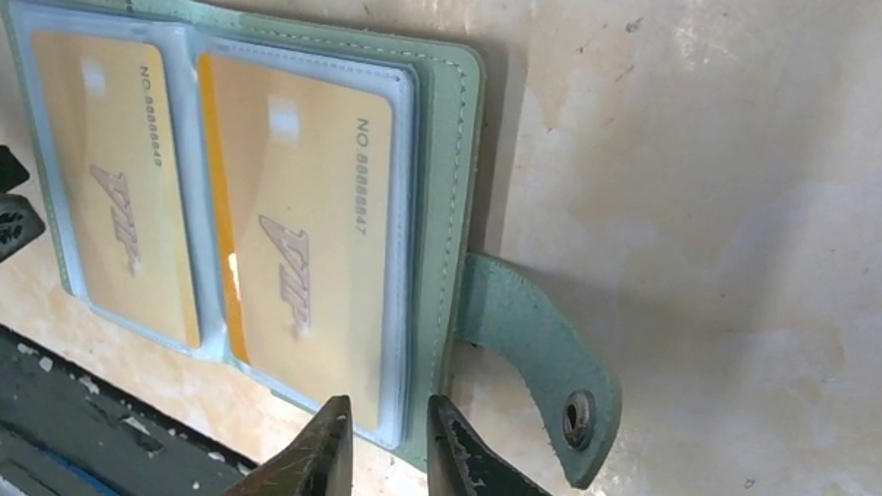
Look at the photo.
The left-right offset of the card holder at (232, 51) with respect to the end effector is 34 mm left.
The fingertips would come level with the gold card at (104, 75) after a forward move of 72 mm.
Ignoring sideways offset, the card holder at (232, 51) is ahead of the fingertips along the gripper's axis by 51 mm.
Relative to my fingers, the gold card at (104, 75) is on my left.
